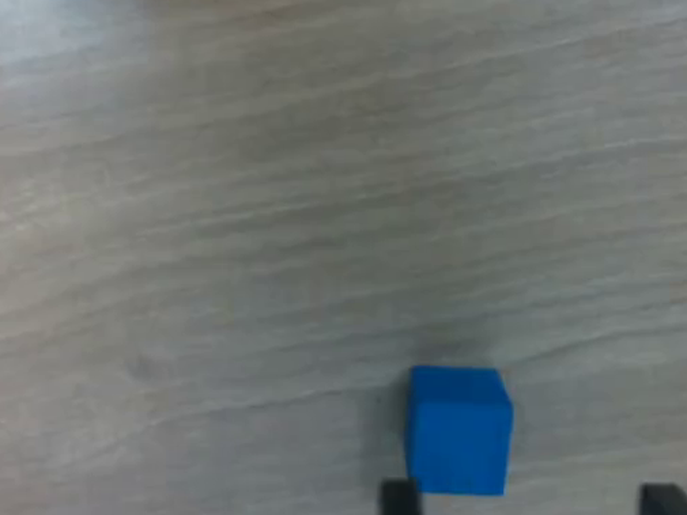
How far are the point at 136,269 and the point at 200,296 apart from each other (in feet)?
0.062

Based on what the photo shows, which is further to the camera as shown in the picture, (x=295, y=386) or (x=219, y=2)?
(x=295, y=386)

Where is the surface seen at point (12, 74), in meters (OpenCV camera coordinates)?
(-0.086, -0.048, 0.220)

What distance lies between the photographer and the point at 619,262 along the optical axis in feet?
0.753

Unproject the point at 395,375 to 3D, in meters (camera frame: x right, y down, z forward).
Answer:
(0.015, 0.034, 0.239)

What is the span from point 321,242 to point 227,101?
0.046 m

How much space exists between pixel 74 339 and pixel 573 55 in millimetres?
157

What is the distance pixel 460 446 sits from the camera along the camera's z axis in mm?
213

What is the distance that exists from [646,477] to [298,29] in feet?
0.532

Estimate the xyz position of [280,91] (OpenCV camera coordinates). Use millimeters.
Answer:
(-17, -44, 220)

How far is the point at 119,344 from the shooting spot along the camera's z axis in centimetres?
23.8

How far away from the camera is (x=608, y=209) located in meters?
0.226

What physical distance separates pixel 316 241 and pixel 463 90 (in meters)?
0.057

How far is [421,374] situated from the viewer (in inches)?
9.07

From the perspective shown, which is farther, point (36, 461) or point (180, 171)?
point (36, 461)

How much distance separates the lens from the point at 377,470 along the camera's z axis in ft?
0.806

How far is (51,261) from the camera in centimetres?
23.2

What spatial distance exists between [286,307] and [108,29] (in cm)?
8.8

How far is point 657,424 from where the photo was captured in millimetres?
241

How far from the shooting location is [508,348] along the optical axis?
23.6 centimetres
